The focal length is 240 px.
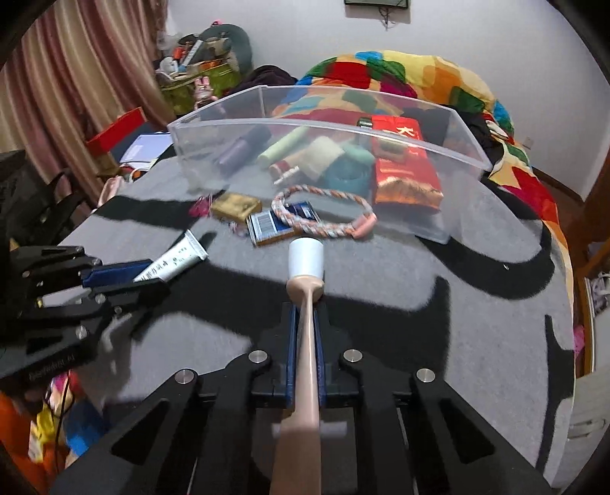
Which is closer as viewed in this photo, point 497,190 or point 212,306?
point 212,306

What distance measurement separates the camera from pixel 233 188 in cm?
20.8

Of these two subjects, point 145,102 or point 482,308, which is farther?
point 145,102

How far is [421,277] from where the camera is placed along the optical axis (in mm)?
139

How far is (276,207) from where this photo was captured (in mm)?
173

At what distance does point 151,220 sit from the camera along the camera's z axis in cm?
19.9

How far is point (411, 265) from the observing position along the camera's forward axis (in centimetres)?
14.5

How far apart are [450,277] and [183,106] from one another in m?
2.022

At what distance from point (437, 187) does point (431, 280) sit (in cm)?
6.0

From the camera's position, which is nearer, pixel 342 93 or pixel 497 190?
pixel 497 190

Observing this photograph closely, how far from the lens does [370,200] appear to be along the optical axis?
0.520 feet

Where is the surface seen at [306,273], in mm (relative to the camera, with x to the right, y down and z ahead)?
(3, 10, 118)

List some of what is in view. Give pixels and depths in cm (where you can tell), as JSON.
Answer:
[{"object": "blue barcode box", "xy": [267, 227], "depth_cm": 16.7}, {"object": "clear plastic bin", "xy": [439, 150]}, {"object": "beige cosmetic tube", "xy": [307, 324], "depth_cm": 9.8}, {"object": "braided rope ring", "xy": [324, 225]}, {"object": "white cap", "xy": [306, 257], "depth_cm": 12.4}, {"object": "gold bar", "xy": [236, 206], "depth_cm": 18.2}]

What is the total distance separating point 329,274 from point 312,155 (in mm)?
80

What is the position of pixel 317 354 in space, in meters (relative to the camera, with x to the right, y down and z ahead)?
(0.007, 0.038, 0.083)

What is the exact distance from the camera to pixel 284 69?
138.1 cm

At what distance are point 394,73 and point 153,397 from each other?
916 millimetres

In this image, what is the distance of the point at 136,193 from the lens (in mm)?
235
